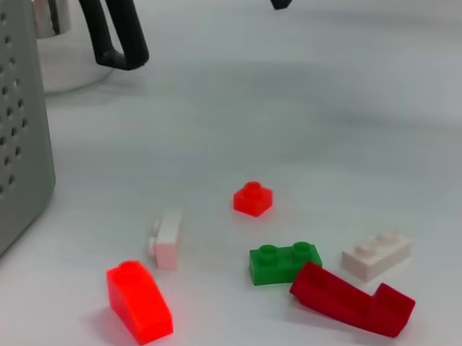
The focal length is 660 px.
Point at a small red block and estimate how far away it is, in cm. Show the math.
Location: (253, 199)
Edge pixels: (233, 199), (271, 199)
Size in the image = 271 - 233 = 38 px
Actual size ≈ 2.1 cm
Depth = focal length * actual size / size in the image = 660 * 2.1 / 38 = 36.5 cm
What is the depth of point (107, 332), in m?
0.283
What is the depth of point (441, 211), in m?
0.354
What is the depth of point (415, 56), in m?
0.558
